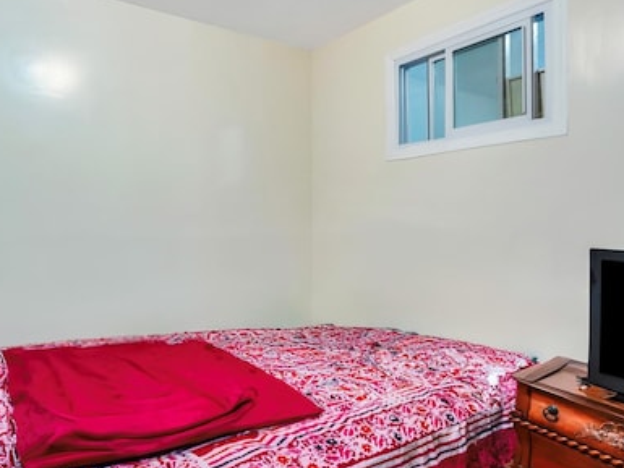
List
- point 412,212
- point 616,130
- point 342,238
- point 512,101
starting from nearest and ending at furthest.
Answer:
point 616,130 < point 512,101 < point 412,212 < point 342,238

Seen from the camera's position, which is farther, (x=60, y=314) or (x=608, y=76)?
(x=60, y=314)

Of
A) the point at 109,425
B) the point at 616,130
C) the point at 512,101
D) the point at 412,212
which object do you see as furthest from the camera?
the point at 412,212

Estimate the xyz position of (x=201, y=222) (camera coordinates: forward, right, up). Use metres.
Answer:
(3.25, -0.85, 0.09)

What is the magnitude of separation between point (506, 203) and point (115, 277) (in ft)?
8.01

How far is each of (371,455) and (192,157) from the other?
2407mm

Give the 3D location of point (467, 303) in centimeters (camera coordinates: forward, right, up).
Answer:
(268, 87, -39)

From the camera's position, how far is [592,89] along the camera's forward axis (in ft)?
7.05

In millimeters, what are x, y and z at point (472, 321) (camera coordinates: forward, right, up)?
(2656, 889, -488)

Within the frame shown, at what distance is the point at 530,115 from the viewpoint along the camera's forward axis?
241 cm

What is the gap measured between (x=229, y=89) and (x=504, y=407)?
273cm

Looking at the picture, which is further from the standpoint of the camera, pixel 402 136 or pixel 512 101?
pixel 402 136

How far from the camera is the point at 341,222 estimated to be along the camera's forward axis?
3.54 metres

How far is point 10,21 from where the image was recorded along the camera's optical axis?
2.42 m

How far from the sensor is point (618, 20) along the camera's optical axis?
205cm

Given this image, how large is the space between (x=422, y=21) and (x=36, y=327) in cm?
312

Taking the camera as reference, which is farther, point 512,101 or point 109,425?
point 512,101

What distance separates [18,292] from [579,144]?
315cm

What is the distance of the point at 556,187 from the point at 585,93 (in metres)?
0.45

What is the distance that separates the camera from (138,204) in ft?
9.68

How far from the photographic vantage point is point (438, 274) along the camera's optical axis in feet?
9.27

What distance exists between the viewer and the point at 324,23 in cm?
324

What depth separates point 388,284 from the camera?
124 inches
